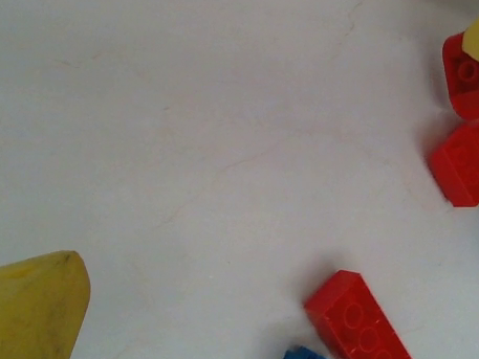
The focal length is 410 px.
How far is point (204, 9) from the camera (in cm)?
23.6
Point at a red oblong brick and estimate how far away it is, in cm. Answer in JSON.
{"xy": [358, 323], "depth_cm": 21.8}
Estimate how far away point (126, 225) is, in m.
0.194
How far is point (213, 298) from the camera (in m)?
0.206
